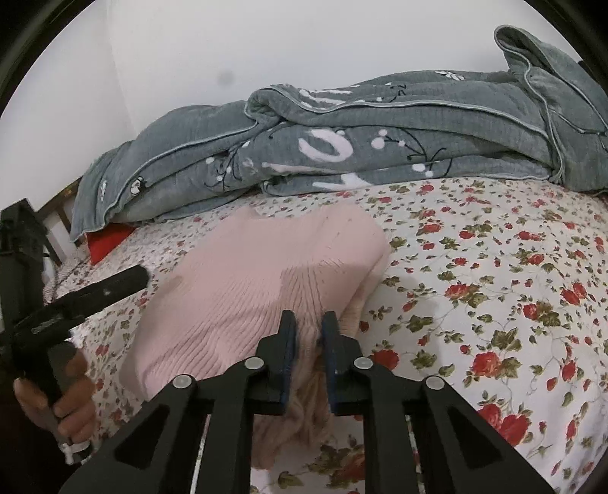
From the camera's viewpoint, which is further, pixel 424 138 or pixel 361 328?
pixel 424 138

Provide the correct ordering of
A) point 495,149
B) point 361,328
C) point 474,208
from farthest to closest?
point 495,149
point 474,208
point 361,328

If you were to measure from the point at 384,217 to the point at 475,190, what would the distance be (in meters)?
0.164

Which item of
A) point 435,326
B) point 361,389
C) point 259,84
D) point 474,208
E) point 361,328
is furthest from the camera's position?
point 259,84

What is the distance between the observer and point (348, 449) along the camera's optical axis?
0.308 feet

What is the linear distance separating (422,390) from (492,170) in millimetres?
404

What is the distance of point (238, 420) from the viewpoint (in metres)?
0.051

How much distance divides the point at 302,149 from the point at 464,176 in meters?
0.287

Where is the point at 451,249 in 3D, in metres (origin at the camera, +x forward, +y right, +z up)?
(0.208, 0.146, 0.010)

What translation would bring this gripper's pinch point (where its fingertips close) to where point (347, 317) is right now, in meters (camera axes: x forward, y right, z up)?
(0.020, 0.025, -0.002)

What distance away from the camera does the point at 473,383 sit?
98 millimetres

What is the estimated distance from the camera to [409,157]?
0.339 m

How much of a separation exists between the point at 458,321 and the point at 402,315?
0.147ft

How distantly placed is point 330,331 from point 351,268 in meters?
0.056

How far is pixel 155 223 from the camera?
0.642 metres

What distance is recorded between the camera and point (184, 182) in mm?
476

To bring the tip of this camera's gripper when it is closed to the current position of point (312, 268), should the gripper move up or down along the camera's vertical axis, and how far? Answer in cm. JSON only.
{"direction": "up", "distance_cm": 3.0}

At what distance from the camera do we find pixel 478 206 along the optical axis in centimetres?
24.5

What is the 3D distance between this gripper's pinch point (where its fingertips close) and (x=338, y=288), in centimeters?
2.7

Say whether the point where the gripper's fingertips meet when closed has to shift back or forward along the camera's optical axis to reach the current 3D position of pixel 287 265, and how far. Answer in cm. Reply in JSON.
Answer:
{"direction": "forward", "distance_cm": 4.6}

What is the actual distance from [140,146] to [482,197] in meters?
0.811

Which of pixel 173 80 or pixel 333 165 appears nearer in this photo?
pixel 333 165

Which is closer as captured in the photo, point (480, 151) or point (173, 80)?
point (480, 151)

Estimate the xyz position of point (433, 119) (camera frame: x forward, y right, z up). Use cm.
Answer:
(28.8, 20.1, 22.4)

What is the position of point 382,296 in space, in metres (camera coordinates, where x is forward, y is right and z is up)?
(0.193, 0.063, -0.032)

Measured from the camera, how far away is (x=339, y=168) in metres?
0.383

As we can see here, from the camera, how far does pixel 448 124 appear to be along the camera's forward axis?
0.280 meters
